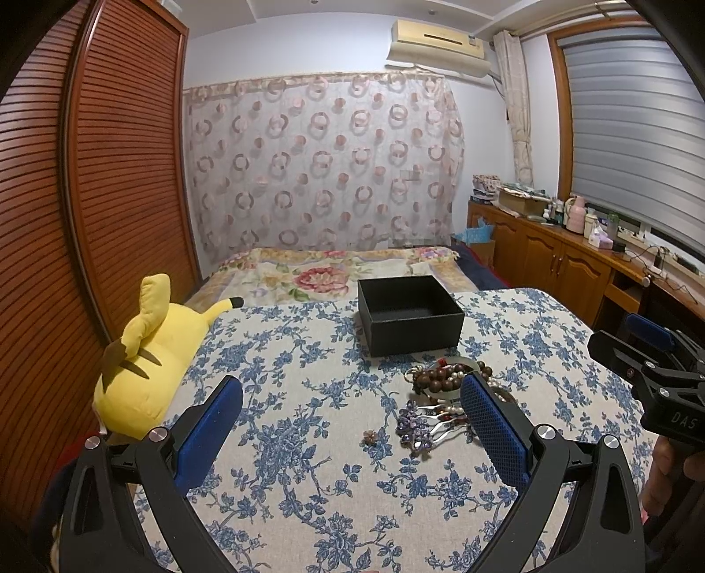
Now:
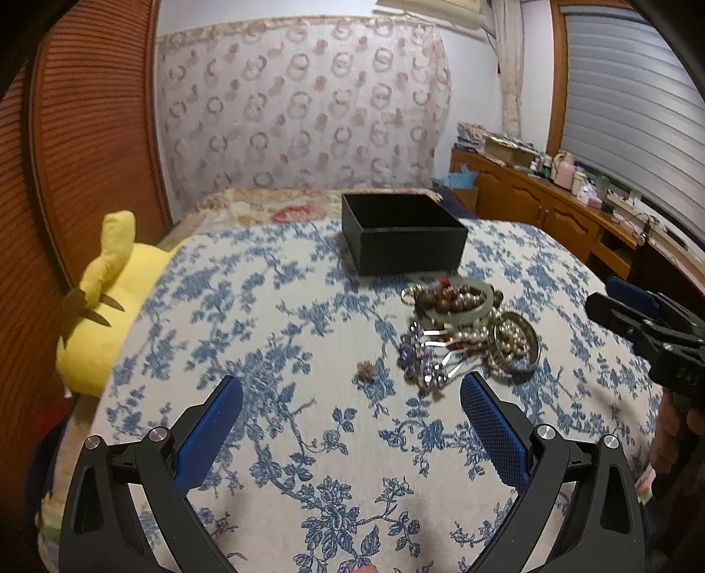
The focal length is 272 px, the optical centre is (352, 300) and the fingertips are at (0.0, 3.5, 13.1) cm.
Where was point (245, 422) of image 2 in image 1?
[277, 471]
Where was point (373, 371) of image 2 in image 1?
[376, 437]
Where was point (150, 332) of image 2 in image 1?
[195, 396]
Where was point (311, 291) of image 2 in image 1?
[331, 370]
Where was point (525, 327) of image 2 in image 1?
[509, 398]
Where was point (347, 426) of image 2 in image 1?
[354, 478]
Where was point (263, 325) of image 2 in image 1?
[291, 398]
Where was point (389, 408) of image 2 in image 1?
[386, 465]
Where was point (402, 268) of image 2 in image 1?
[407, 349]
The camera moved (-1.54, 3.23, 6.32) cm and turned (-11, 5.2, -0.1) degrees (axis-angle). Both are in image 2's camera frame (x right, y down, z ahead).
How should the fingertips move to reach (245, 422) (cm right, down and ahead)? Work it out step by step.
In image 1: (277, 471)
Lens distortion: too large to triangulate
Estimated depth ≈ 16.4 cm
Right of the camera ≈ -7.4 cm
Down from the camera ≈ 8.5 cm
From the fingertips = (right, down, depth) − fingertips = (-7.4, 8.5, 16.4) − (0.0, 3.5, 13.1) = (-7.4, 5.0, 3.3) cm
Between the fingers? no
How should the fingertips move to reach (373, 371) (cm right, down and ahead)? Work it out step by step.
In image 1: (376, 437)
Lens distortion: too large to triangulate
Estimated depth ≈ 20.4 cm
Right of the camera ≈ 1.7 cm
Down from the camera ≈ 5.5 cm
From the fingertips = (right, down, depth) − fingertips = (1.7, 5.5, 20.4) − (0.0, 3.5, 13.1) = (1.7, 2.0, 7.3) cm
Between the fingers? no
